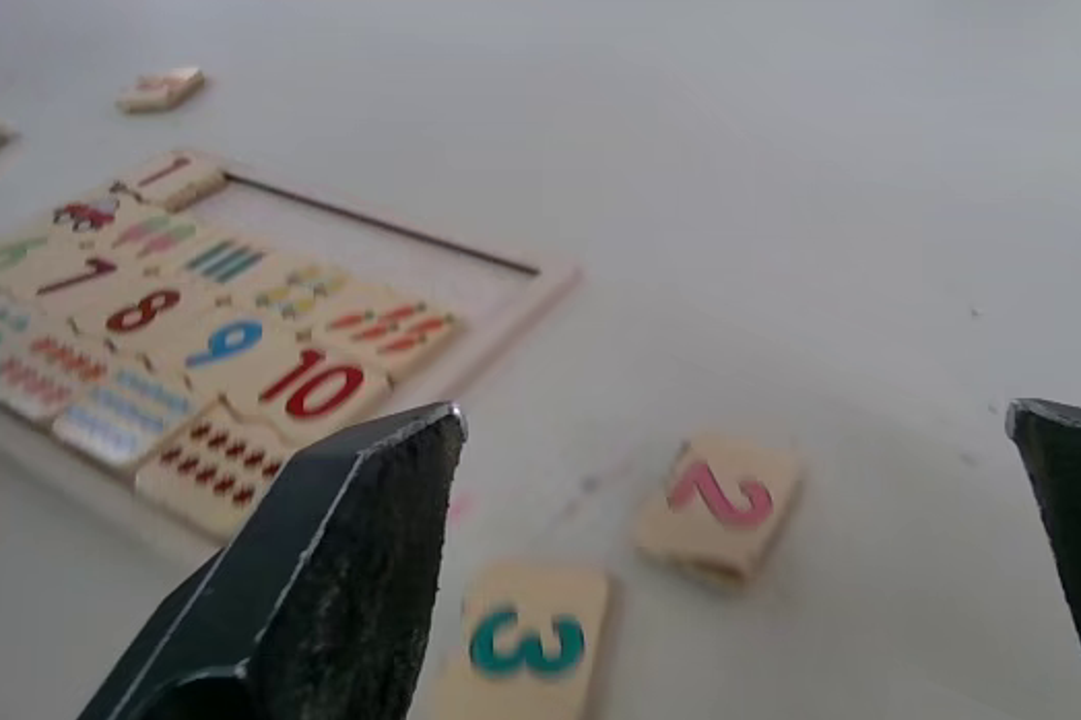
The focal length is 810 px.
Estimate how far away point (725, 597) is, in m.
0.156
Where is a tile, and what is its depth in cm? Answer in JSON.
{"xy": [514, 692], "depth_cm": 14.2}
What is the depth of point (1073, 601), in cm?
8.8
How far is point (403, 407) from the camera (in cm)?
20.1
